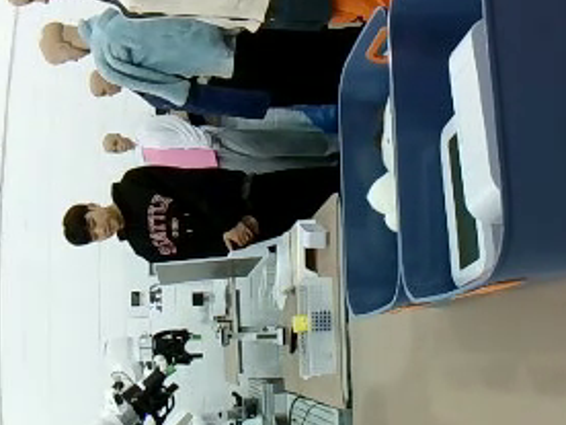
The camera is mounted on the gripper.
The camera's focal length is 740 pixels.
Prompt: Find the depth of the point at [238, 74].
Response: approx. 8.9 ft

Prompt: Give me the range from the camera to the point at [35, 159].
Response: approx. 14.9 ft

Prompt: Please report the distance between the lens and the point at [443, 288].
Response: approx. 1.9 ft

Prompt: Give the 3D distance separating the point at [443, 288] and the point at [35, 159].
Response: approx. 14.2 ft

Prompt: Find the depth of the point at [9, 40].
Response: approx. 14.9 ft

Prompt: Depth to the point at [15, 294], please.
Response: approx. 14.5 ft

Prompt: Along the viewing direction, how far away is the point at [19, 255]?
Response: approx. 14.6 ft

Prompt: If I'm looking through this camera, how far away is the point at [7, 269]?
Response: approx. 14.5 ft

